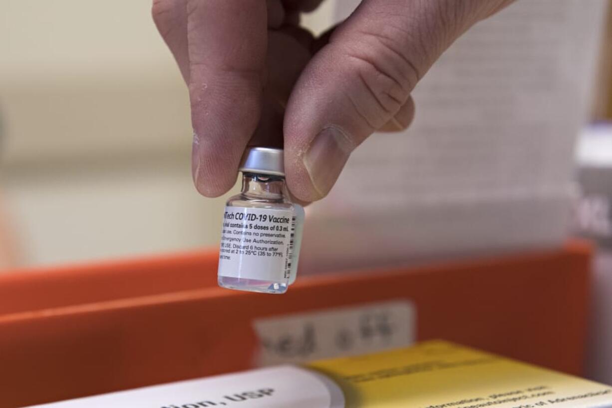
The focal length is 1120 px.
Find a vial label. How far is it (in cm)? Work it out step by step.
Pixel: (257, 243)
Opposite edges: (219, 256), (295, 229)
Size in pixels = √((295 − 219)² + (256 − 229)²) = 81 px
Real size ≈ 2.0 cm
Depth = focal length × real size / size in pixels = 1120 × 2.0 / 81 = 27.7 cm
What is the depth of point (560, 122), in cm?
41.5
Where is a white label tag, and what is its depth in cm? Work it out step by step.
Pixel: (335, 332)
Opposite edges: (260, 343), (415, 321)
Size in pixels = √((415 − 260)² + (343 − 321)²) = 157 px
Real size ≈ 5.0 cm
Depth = focal length × real size / size in pixels = 1120 × 5.0 / 157 = 35.7 cm
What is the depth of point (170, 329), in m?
0.320
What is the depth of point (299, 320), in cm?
34.9
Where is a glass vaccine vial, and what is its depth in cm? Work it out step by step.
Pixel: (260, 227)
Opposite edges: (256, 290), (267, 148)
Size in pixels = √((267 − 256)² + (290 − 148)²) = 142 px
Real size ≈ 3.5 cm
Depth = focal length × real size / size in pixels = 1120 × 3.5 / 142 = 27.6 cm
